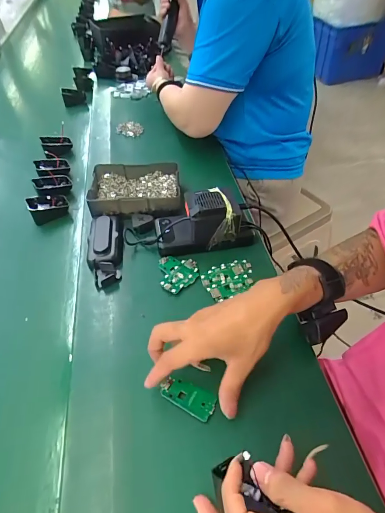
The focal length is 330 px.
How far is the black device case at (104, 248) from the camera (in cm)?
51.9
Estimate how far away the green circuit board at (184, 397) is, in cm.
36.8
